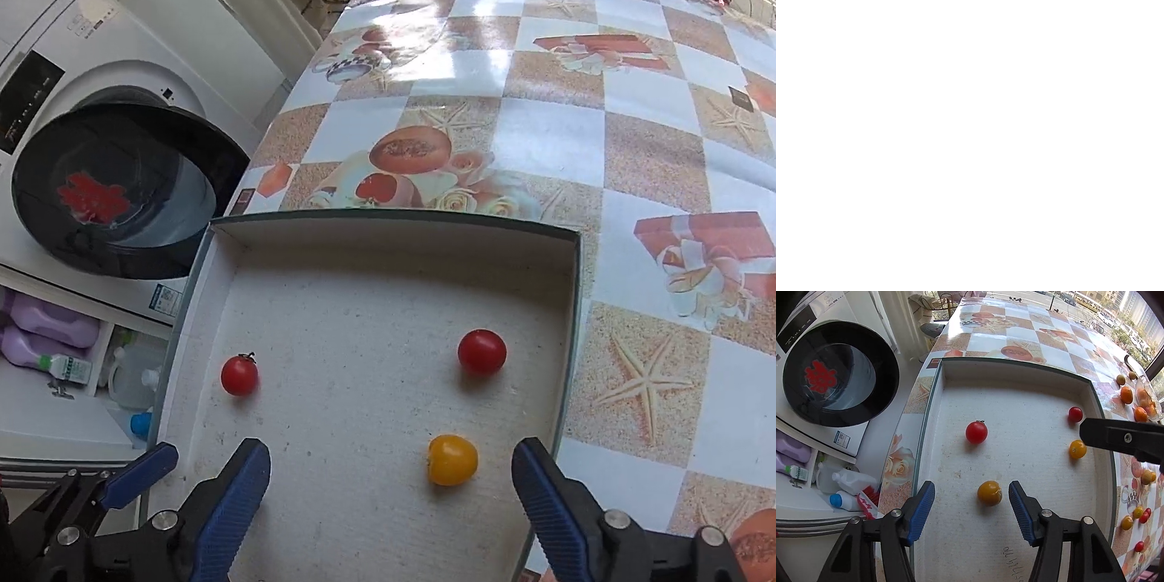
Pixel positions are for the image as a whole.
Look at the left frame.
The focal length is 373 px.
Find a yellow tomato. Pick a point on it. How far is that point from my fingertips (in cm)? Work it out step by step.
Where the fingertips would meet: pixel (392, 449), depth ~ 12.9 cm
Yellow tomato: pixel (453, 459), depth ~ 14.1 cm
Forward = object depth - fingertip depth = 14.1 - 12.9 = 1.2 cm
Right of the fingertips ~ 2.4 cm
Down from the fingertips ~ 0.8 cm
Total distance = sqrt(forward**2 + right**2 + down**2) = sqrt(1.2**2 + 2.4**2 + 0.8**2) = 2.8 cm
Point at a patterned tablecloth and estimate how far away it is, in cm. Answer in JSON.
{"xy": [550, 114], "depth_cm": 17.6}
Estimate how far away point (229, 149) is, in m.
0.43
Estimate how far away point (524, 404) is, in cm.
15.2
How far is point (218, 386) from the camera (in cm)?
21.4
